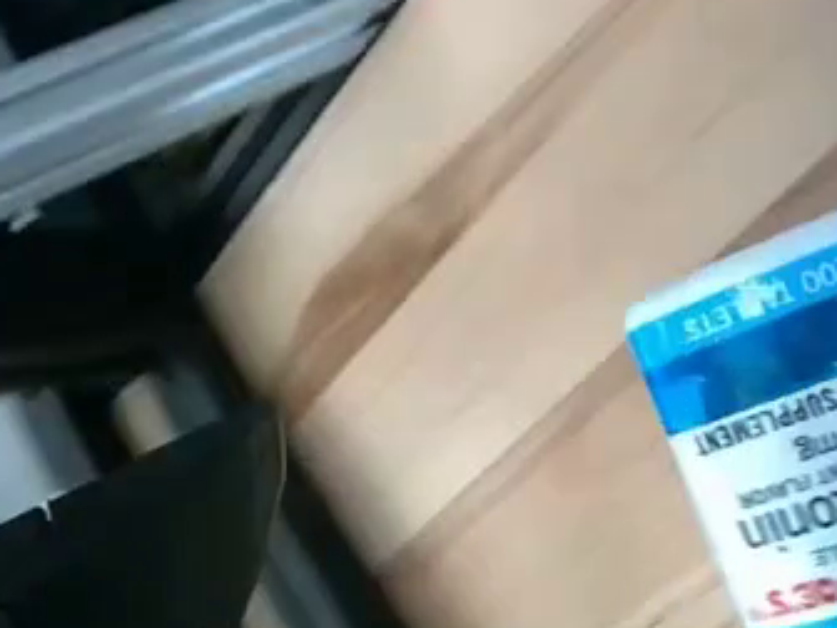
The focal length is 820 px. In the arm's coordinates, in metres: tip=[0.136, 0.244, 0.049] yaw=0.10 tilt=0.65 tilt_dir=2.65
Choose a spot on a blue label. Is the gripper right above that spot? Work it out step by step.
Blue label: at (805, 347)
Going straight down, the gripper lands at: (659, 427)
Error right in the image ~ 0.021 m
Error up in the image ~ 0.013 m
Image right, in the arm's axes = (cos(yaw), sin(yaw)) = (cos(0.10), sin(0.10)) = (0.995, 0.100)
Image up, in the arm's axes = (-sin(yaw), cos(yaw)) = (-0.100, 0.995)
Move = error right * image right + error up * image up = 0.021 * (0.995, 0.100) + 0.013 * (-0.100, 0.995) = (0.020, 0.015) m
Target = tip + move = (0.136, 0.244) + (0.020, 0.015) = (0.156, 0.259) m
Length of the move = sqrt(0.020**2 + 0.015**2) = 0.025 m
Lined up (within 0.02 m)? 0.025 >= 0.02, so no
